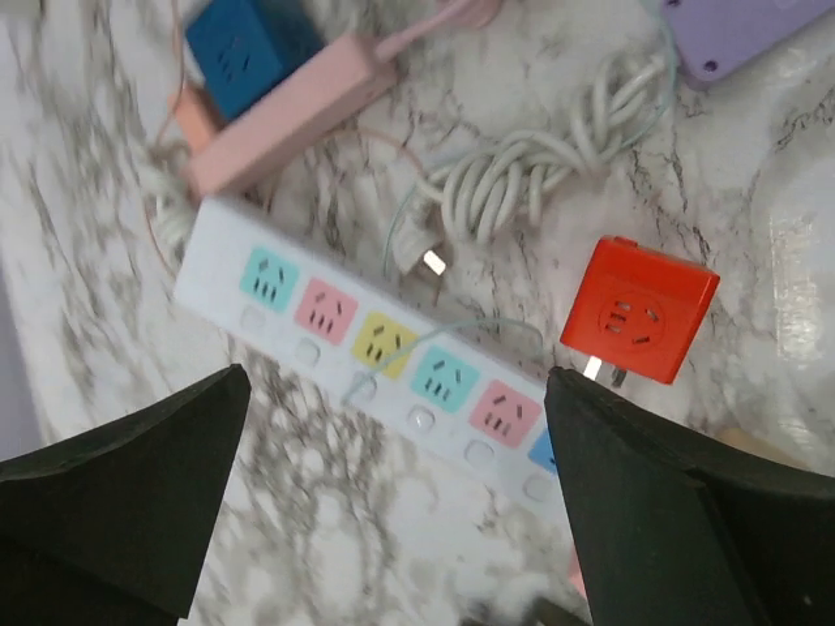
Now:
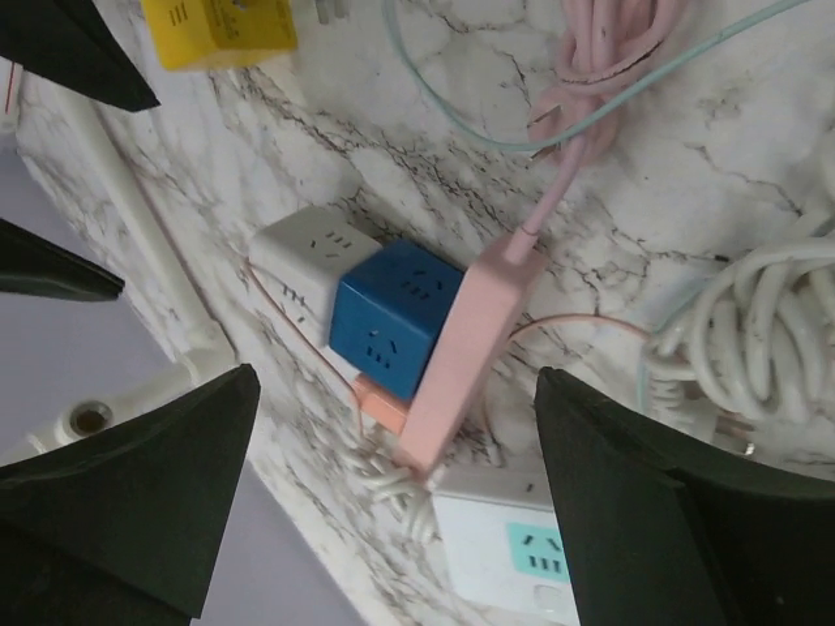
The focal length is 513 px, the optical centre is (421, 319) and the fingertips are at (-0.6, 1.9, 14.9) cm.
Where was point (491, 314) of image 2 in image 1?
[337, 80]
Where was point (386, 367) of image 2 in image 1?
[227, 78]
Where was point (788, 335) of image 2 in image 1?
[504, 187]
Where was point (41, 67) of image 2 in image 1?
out of view
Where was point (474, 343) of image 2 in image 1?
[310, 98]
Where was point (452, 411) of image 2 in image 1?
[255, 153]
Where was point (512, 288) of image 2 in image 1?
[364, 68]
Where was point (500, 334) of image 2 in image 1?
[335, 102]
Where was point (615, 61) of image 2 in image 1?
out of view
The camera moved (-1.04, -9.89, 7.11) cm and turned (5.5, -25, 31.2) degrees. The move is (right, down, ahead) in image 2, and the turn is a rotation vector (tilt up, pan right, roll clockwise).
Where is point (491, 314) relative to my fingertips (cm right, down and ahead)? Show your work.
In image 1: (337, 80)
Lens distortion: small
Corrected for the turn = (337, 80) rotated by (-5.5, 25, -31.2) degrees = (458, 155)
Parallax in y = 155 - 314 = -159 px
Pixels from centre = 155 - 319 = -164 px
Depth = (focal length * move down - pixels from centre * move ahead) / parallax = (513 * (-9.89) - (-164) * 7.11) / (-159) = (-5073.57 - (-1166.04)) / (-159) = -3907.53 / (-159) = 24.6 cm
Right of the camera = (x - centre x) * depth / focal length = (491 - 421) * 24.6 / 513 = 3.4 cm
Down from the camera = (y - centre y) * depth / focal length = (314 - 319) * 24.6 / 513 = -0.2 cm
Offset = (right, down, depth) - fingertips = (3.4, -0.2, 24.6) - (-0.6, 1.9, 14.9) = (4.0, -2.1, 9.7) cm
Is that point where the fingertips would close? no
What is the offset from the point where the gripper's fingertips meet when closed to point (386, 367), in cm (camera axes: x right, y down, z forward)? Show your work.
In image 1: (227, 78)
Lens distortion: small
Corrected for the turn = (227, 78) rotated by (-5.5, 25, -31.2) degrees = (381, 216)
Parallax in y = 216 - 367 = -151 px
Pixels from centre = 216 - 319 = -103 px
Depth = (focal length * move down - pixels from centre * move ahead) / parallax = (513 * (-9.89) - (-103) * 7.11) / (-151) = (-5073.57 - (-732.33)) / (-151) = -4341.24 / (-151) = 28.7 cm
Right of the camera = (x - centre x) * depth / focal length = (386 - 421) * 28.7 / 513 = -2.0 cm
Down from the camera = (y - centre y) * depth / focal length = (367 - 319) * 28.7 / 513 = 2.7 cm
Offset = (right, down, depth) - fingertips = (-2.0, 2.7, 28.7) - (-0.6, 1.9, 14.9) = (-1.4, 0.8, 13.8) cm
Is that point where the fingertips would close? no
